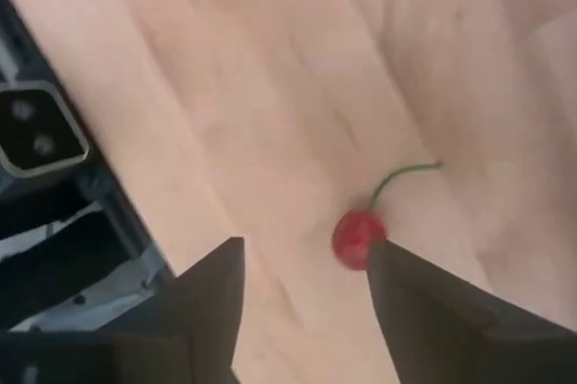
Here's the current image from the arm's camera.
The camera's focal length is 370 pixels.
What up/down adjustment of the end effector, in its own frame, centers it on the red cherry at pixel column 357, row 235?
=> Down 0.8 in
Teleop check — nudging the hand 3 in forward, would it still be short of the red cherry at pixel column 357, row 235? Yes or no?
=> No
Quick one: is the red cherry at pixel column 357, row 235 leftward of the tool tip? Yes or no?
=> No
